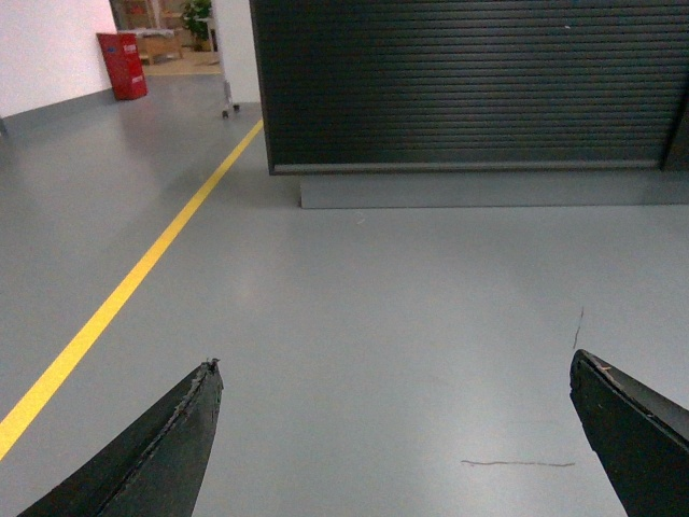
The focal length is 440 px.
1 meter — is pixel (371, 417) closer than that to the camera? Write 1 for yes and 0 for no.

1

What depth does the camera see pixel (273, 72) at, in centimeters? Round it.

129 centimeters

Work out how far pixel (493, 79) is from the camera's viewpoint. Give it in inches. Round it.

51 inches

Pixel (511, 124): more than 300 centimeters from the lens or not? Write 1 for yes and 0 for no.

0

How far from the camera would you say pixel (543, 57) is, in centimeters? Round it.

126 centimeters

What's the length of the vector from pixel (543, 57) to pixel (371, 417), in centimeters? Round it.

113 centimeters

